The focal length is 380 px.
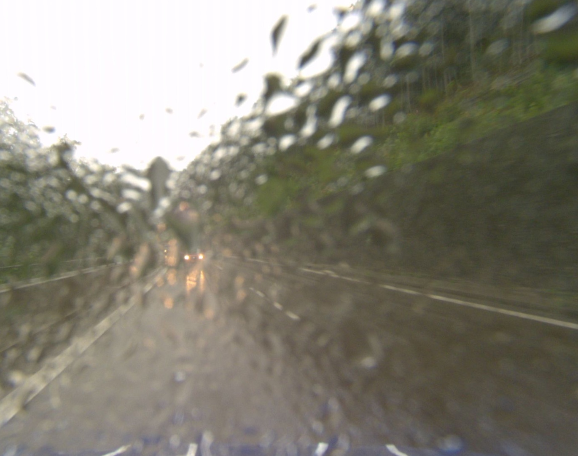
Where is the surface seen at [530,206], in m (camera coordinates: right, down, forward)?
(5.67, -0.46, 11.31)

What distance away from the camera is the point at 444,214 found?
14522mm

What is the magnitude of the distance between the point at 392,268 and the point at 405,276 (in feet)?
4.05

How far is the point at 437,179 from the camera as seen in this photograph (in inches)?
617

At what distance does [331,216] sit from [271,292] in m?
12.3

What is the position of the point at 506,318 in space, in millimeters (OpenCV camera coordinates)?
(4263, 1898, 9161)

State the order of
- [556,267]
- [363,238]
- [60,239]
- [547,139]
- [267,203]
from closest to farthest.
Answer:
[556,267], [547,139], [363,238], [60,239], [267,203]

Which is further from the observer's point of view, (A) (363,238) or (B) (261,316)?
(A) (363,238)

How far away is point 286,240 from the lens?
111 feet

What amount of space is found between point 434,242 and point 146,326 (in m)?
10.5

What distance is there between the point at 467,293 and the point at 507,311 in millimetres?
2503

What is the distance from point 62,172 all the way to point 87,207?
1789 cm

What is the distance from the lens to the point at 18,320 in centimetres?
630

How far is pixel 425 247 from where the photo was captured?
48.4 ft

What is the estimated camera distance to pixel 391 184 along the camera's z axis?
19.0 meters

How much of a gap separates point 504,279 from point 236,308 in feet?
21.9

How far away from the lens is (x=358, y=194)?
73.1 feet

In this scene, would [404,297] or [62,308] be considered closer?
[62,308]

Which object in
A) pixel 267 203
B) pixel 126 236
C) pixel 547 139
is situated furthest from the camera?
pixel 267 203

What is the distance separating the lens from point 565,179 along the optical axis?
10620 millimetres

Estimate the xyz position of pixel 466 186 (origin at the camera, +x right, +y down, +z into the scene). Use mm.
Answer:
(5255, -1248, 13960)

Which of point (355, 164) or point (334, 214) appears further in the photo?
point (355, 164)

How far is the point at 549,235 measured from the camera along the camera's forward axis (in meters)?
10.5
